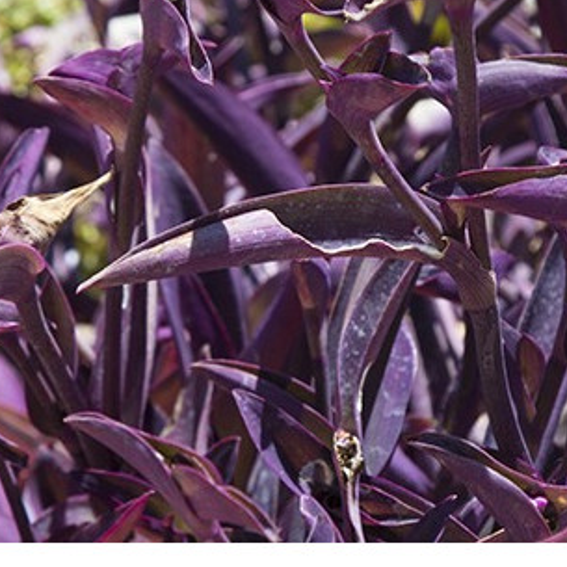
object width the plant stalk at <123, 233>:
0.7 cm.
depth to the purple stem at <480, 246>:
65.6 cm.
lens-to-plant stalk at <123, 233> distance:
69.9 cm.
